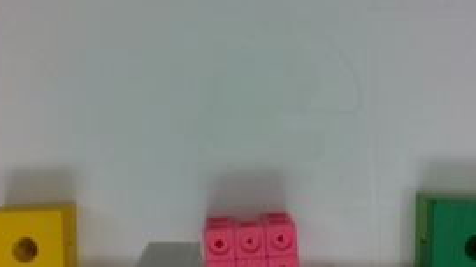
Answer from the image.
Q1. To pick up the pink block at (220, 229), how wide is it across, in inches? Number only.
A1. 0.7

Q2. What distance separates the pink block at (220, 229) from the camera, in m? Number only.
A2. 0.341

